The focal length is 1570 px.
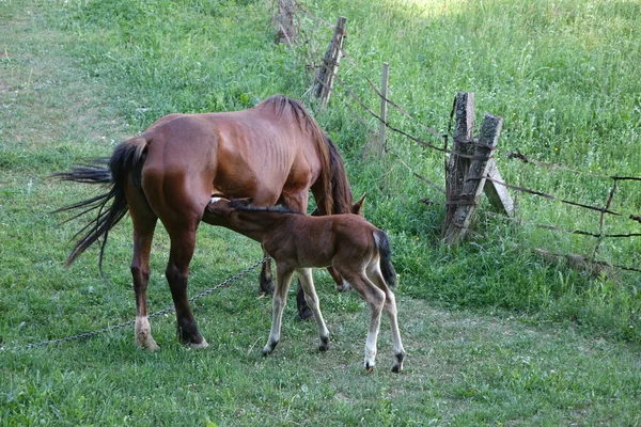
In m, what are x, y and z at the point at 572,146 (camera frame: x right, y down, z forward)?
(3.27, -0.87, 20.41)

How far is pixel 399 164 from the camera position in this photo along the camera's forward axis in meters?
19.0

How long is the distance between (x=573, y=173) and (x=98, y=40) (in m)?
11.1

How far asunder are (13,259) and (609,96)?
35.2 feet

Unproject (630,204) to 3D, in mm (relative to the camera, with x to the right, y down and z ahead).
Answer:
(3544, -104, 17922)

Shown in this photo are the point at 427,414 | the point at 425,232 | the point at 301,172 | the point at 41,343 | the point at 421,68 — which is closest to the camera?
the point at 427,414

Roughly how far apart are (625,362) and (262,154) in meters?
3.42

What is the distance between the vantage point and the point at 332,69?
21.5 metres

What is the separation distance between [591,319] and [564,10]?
52.5 feet

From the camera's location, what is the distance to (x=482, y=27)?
27656 millimetres

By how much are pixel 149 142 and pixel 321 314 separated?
2.36 m

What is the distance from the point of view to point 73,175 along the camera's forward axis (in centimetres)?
1257

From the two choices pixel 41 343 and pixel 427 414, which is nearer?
pixel 427 414

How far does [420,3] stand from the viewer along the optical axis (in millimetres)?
30828

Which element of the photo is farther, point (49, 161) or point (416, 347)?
point (49, 161)

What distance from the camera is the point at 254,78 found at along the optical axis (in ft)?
79.5

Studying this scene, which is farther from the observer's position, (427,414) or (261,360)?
(261,360)

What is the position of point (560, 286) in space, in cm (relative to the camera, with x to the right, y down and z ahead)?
(220, 67, 1441)

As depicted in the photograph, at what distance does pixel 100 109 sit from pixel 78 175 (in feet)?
35.8

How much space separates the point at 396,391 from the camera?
1087 cm

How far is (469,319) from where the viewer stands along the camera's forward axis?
1405 cm

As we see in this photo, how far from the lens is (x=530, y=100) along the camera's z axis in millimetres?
21984

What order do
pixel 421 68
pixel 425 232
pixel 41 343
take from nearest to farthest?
pixel 41 343 → pixel 425 232 → pixel 421 68
